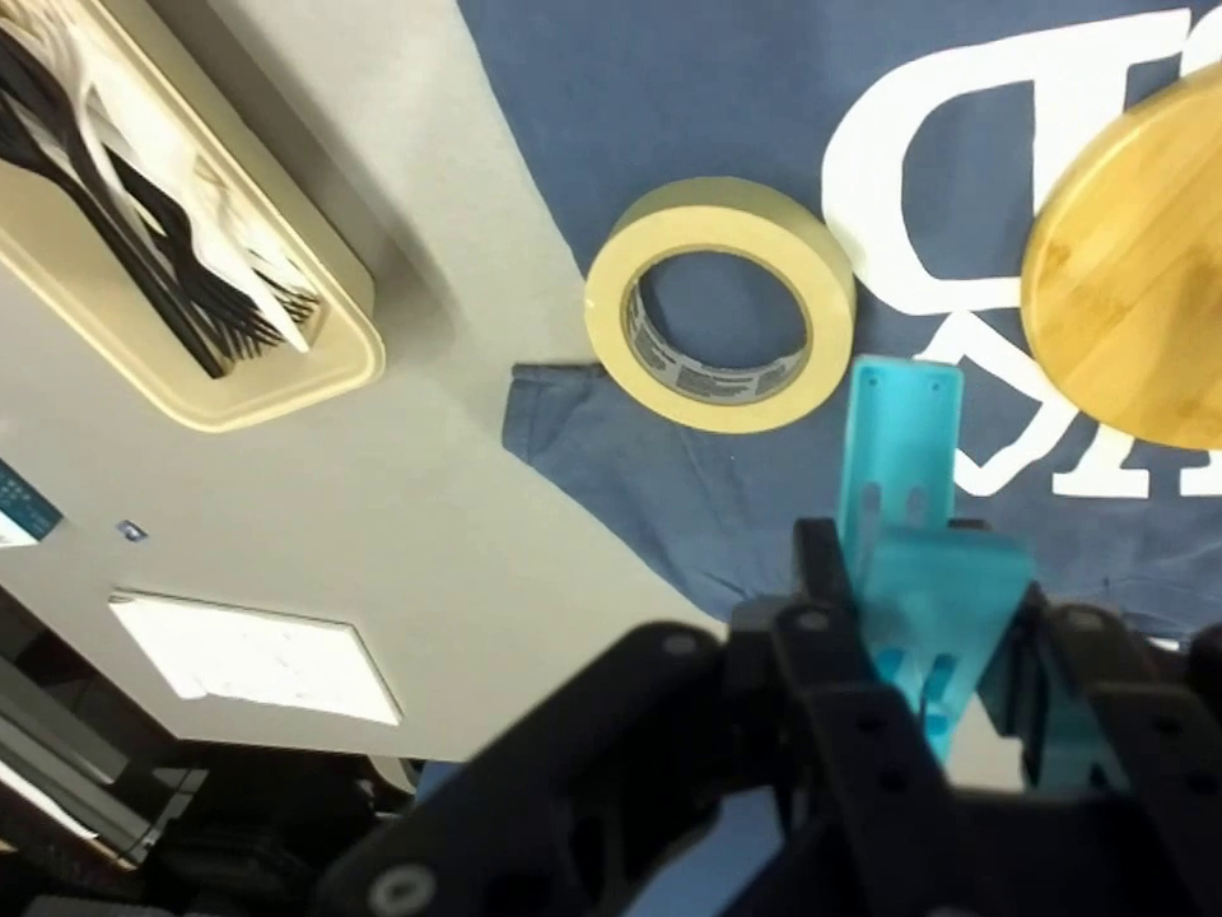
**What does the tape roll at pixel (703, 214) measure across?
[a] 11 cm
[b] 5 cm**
[a]

